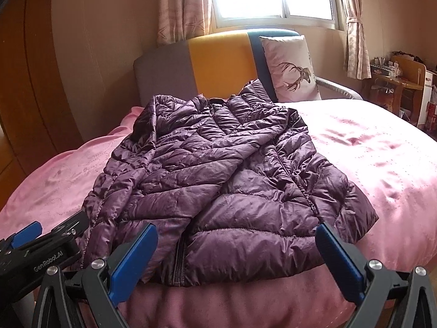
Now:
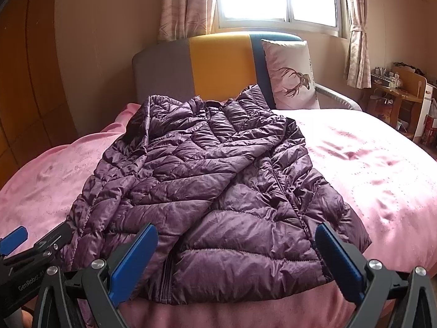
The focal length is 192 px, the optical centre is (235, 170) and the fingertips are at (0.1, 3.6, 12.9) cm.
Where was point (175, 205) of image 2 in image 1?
[186, 190]
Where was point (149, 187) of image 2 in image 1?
[160, 177]
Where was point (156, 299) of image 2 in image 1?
[169, 282]
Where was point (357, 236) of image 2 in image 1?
[364, 211]
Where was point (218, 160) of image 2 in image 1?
[224, 148]
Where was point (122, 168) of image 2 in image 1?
[132, 163]
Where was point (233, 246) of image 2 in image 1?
[243, 225]
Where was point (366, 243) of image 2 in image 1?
[373, 218]
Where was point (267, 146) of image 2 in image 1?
[271, 134]
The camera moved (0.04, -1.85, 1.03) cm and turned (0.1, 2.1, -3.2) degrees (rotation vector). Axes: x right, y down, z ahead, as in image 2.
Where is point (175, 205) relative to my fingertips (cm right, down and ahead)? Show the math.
Same point in image 1: (186, 190)
Lens distortion: too large to triangulate
Depth by eye ≈ 19.6 cm
Right of the camera ≈ -6.4 cm
Down from the camera ≈ 3.7 cm
Offset = (right, down, depth) − fingertips = (-6.4, 3.7, 19.6) − (0.1, 3.6, 12.9) = (-6.5, 0.1, 6.7) cm
Is that point where the fingertips would close? no
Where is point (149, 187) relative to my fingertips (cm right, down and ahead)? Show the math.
Same point in image 1: (160, 177)
Lens distortion: too large to triangulate
Depth by eye ≈ 23.4 cm
Right of the camera ≈ -11.2 cm
Down from the camera ≈ 2.2 cm
Offset = (right, down, depth) − fingertips = (-11.2, 2.2, 23.4) − (0.1, 3.6, 12.9) = (-11.3, -1.4, 10.5) cm
Is that point where the fingertips would close? no
